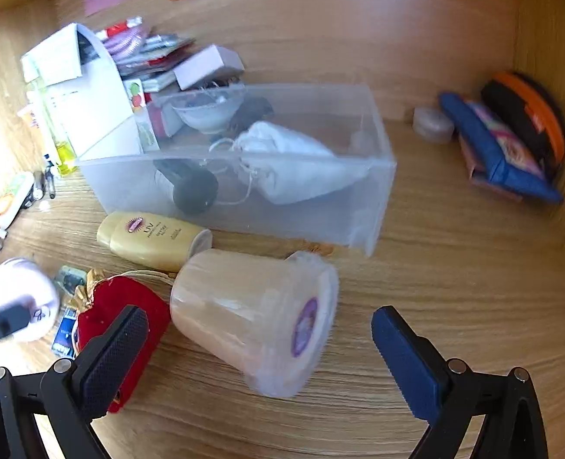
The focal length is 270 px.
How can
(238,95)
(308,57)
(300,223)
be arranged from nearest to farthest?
(300,223), (238,95), (308,57)

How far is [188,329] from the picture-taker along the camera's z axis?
0.366ft

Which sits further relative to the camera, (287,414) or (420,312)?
(420,312)

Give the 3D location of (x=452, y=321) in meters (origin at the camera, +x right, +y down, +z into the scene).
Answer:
(0.115, 0.060, 0.145)

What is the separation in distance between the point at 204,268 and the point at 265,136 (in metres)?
0.131

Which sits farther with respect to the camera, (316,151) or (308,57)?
(308,57)

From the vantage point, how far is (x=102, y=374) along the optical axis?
5.8cm

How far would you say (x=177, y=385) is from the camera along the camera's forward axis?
0.126m

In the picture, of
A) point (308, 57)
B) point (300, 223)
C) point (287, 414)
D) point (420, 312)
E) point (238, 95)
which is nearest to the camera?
point (287, 414)

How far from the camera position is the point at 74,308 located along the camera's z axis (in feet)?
0.439

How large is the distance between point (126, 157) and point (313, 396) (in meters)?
0.200

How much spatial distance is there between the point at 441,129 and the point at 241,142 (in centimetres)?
27.6

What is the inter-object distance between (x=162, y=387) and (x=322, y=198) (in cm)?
15.1

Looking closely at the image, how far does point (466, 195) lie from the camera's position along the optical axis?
9.26 inches

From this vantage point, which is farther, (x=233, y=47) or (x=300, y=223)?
(x=233, y=47)

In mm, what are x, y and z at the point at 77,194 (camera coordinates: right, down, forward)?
(-270, -48, 276)

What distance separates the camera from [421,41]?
27.0 cm

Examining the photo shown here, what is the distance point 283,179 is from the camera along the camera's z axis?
161 mm

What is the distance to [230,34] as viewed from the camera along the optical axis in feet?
1.017

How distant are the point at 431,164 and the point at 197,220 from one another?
26.5 cm

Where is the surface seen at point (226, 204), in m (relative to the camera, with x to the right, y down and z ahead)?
(-0.040, -0.018, 0.190)

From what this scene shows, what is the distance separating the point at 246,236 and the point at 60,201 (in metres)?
0.282

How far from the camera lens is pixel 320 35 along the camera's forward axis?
29.8 centimetres
